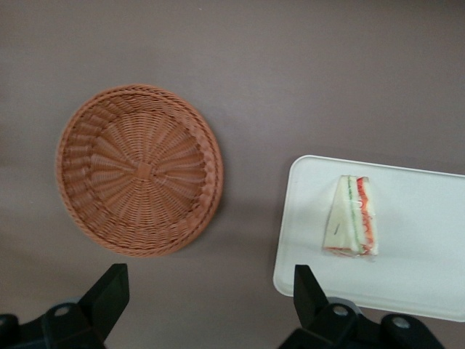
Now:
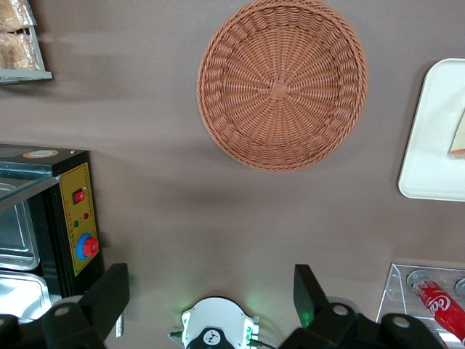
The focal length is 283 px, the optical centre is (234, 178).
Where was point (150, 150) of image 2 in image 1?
[16, 220]
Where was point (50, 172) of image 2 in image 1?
out of view
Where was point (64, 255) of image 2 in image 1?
out of view
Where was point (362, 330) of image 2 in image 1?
on the gripper
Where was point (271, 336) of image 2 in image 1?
out of view
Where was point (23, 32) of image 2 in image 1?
out of view
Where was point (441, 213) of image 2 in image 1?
hidden
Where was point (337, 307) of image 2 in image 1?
on the gripper
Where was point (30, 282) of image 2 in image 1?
out of view
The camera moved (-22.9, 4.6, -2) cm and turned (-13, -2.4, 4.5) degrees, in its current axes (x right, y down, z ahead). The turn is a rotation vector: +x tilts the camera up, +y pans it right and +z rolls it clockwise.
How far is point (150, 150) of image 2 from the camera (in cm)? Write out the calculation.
Match in image 1: (16, 220)
Lens distortion: small
With the camera's turn undone = (16, 220) rotated by (13, 2.4, -4.5) degrees = (38, 171)
Shift in x = 38 - 150 = -112 px
Pixels from centre = 38 - 234 = -196 px
Depth = (focal length * move right - pixels from centre * move ahead) / shift = (283 * (-22.9) - (-196) * (-2)) / (-112) = (-6480.7 - 392) / (-112) = -6872.7 / (-112) = 61.4 cm
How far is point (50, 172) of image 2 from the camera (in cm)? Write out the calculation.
Match in image 1: out of view, so can't triangulate
Estimated depth ≈ 50.5 cm
